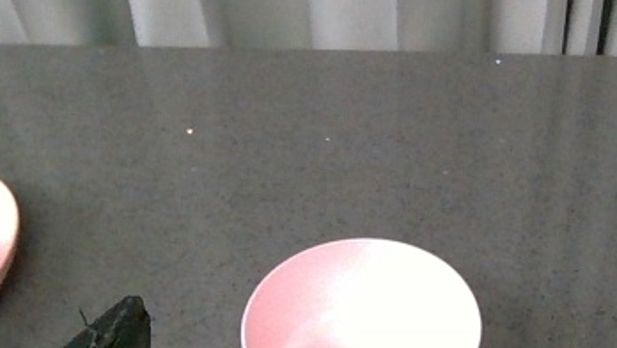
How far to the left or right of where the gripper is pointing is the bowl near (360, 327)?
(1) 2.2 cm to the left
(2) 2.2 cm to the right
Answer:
(1) 2.2 cm to the left
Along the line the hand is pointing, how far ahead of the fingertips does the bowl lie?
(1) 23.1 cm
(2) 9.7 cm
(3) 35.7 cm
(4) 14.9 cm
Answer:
(1) 23.1 cm
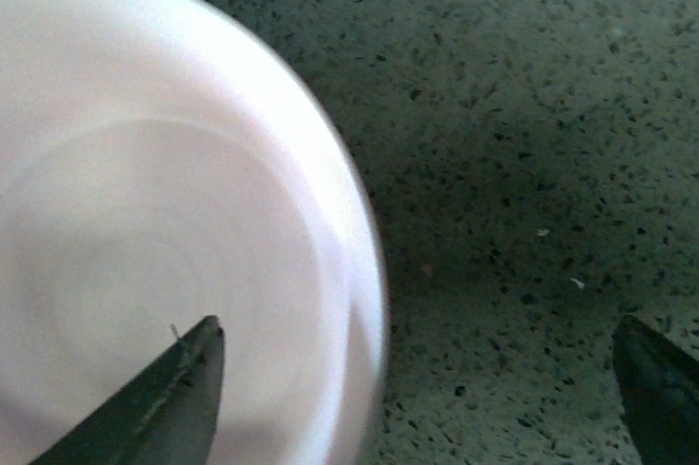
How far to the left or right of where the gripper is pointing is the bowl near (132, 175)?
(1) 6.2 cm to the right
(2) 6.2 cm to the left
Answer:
(2) 6.2 cm to the left
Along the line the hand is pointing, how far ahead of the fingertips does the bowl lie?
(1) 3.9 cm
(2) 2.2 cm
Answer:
(1) 3.9 cm
